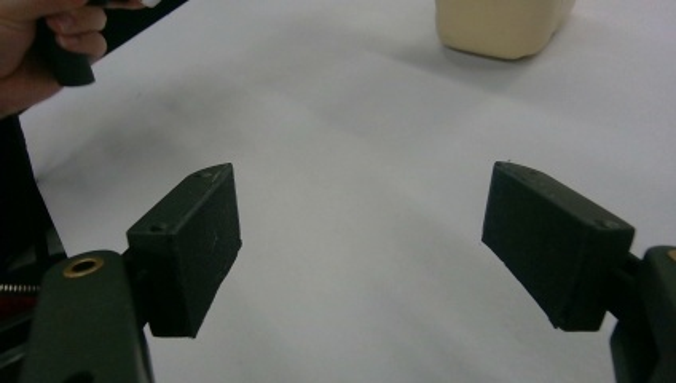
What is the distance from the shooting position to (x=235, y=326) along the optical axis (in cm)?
19.7

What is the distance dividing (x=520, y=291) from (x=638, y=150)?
0.107 meters

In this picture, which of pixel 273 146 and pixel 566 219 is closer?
pixel 566 219

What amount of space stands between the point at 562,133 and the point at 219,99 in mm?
286

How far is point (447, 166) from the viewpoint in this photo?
220mm

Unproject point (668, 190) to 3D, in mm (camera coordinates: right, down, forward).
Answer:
(166, 0, 173)

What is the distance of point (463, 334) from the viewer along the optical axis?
16.3cm

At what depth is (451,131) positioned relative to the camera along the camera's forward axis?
9.23 inches

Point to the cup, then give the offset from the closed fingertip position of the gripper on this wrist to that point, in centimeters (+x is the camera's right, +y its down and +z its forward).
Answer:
(503, 23), offset (10.1, -11.8, 11.6)

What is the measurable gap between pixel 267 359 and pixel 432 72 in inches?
9.16

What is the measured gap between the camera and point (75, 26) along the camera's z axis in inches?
9.19

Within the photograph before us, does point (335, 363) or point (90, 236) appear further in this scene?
point (90, 236)

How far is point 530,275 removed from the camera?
3.30 inches

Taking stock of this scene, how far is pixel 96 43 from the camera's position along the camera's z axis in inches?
9.89

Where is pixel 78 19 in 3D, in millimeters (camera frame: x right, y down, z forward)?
(-175, -116, 233)

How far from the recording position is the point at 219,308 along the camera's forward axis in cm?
20.6

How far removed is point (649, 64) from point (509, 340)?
203mm

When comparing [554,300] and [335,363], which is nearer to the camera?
[554,300]
